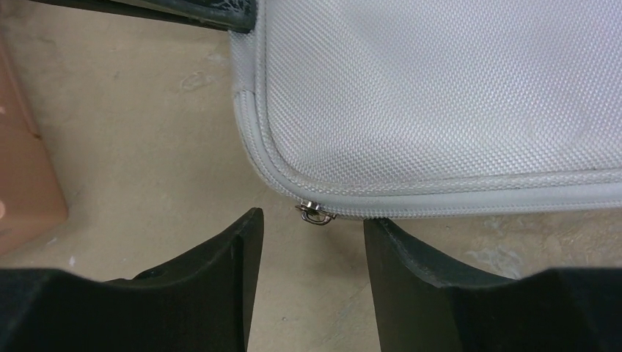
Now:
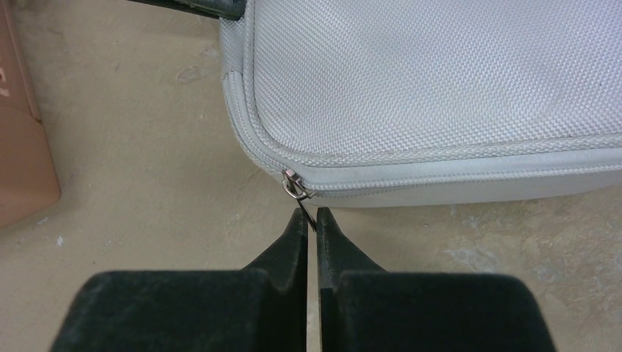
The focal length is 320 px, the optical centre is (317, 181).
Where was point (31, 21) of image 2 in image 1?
[19, 29]
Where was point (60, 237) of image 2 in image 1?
[72, 257]
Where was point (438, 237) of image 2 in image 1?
[461, 240]
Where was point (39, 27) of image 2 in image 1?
[28, 35]
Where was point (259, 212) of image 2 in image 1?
[277, 222]
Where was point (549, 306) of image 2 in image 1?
hidden
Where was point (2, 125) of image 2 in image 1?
[2, 145]
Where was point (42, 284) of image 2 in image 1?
hidden
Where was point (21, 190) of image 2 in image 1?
[29, 213]
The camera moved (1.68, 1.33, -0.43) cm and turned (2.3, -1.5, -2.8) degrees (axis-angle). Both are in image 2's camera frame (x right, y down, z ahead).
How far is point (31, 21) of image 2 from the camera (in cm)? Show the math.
Same point in image 1: (19, 29)
Lens distortion: small
With the camera's turn undone = (19, 29) rotated by (-2.3, 1.5, 2.8) degrees = (47, 34)
Disparity in x = 47 - 31 = 16 px
Pixels from centre = 47 - 317 = -270 px
Depth = (focal length * move right - pixels from centre * move ahead) / disparity = (320 * 1.68 - (-270) * (-0.43)) / 16 = (537.6 - 116.1) / 16 = 421.5 / 16 = 26.3 cm
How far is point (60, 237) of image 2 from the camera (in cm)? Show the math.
Same point in image 1: (72, 257)
Lens distortion: small
With the camera's turn undone = (72, 257) rotated by (-2.3, 1.5, 2.8) degrees = (79, 257)
Disparity in y = 257 - 237 = 20 px
Pixels from centre = 257 - 181 = 76 px
Depth = (focal length * move down - pixels from centre * move ahead) / disparity = (320 * 1.33 - 76 * (-0.43)) / 20 = (425.6 - (-32.68)) / 20 = 458.28 / 20 = 22.9 cm
